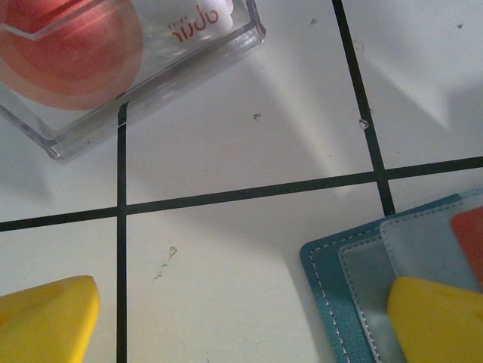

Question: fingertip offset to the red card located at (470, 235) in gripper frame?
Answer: right 7 centimeters, up 2 centimeters and forward 1 centimeter

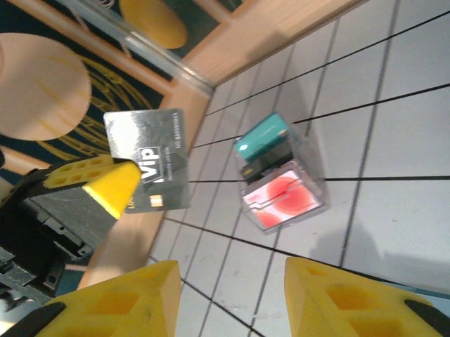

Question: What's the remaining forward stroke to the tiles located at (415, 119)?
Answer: 21 centimeters

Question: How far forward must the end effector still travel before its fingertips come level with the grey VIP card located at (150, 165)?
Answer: 12 centimeters

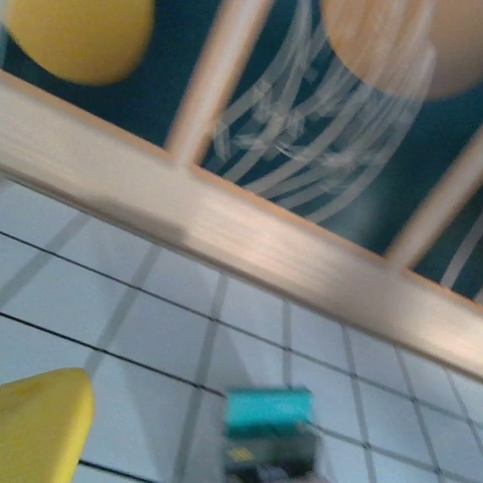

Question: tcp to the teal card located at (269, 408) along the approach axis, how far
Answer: 16 centimeters

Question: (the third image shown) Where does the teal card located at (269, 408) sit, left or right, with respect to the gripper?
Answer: left

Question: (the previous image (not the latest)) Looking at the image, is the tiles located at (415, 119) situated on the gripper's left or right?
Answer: right

